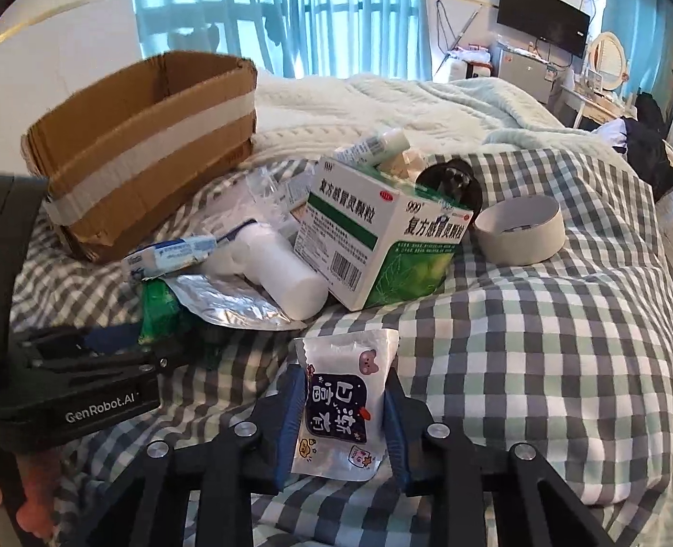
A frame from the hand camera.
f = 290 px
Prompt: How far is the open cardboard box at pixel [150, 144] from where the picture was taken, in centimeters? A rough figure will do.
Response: 22

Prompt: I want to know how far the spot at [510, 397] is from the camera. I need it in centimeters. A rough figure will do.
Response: 10

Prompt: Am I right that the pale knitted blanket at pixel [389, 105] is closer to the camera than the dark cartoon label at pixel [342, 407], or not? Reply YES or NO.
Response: NO

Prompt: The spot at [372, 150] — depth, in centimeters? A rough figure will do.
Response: 20

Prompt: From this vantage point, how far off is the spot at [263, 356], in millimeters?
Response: 170

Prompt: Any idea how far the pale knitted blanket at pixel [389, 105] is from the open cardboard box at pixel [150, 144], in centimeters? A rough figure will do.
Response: 45

